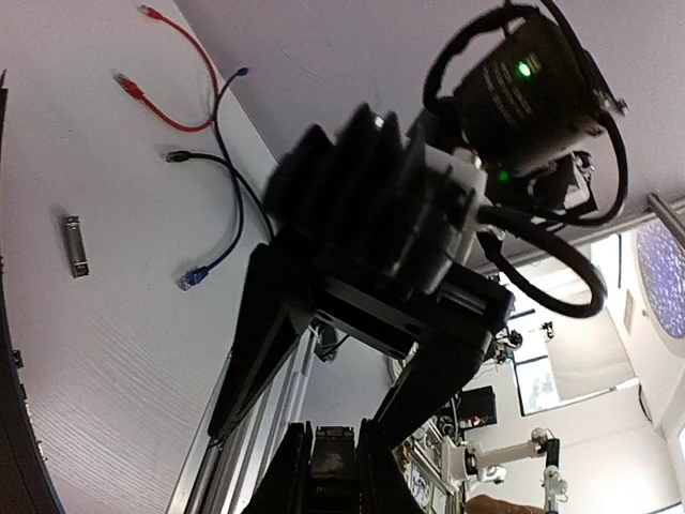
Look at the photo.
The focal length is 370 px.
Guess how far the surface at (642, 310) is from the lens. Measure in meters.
~3.023 m
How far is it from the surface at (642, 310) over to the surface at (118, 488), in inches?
~182.1 in
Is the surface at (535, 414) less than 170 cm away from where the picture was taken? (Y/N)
N
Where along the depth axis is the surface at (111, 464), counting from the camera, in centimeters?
~23.9 cm
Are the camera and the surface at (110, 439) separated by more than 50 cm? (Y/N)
N
